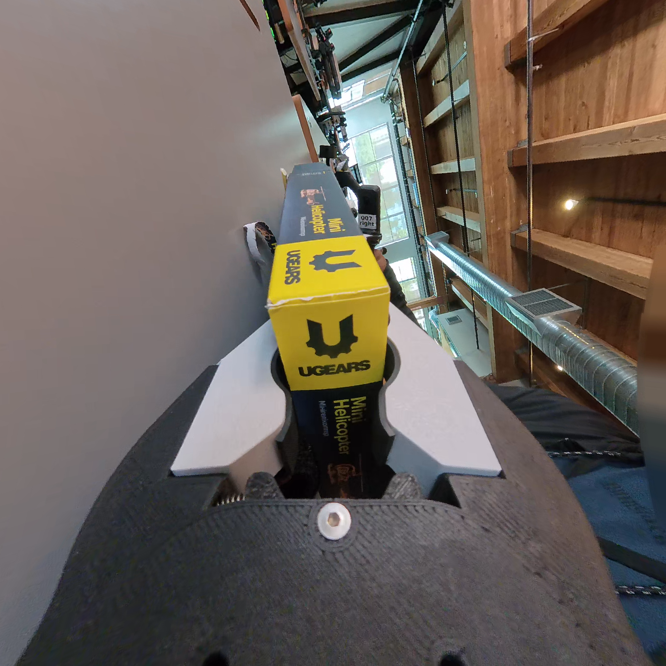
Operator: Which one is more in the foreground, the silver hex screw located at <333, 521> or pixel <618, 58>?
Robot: The silver hex screw located at <333, 521>.
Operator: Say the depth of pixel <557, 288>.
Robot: 404.0 cm.
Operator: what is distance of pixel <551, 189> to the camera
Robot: 383.5 cm.
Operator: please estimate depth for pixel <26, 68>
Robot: 8.7 cm.
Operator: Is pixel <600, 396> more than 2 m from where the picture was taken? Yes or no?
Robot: Yes.
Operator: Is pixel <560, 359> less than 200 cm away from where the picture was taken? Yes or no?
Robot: No.
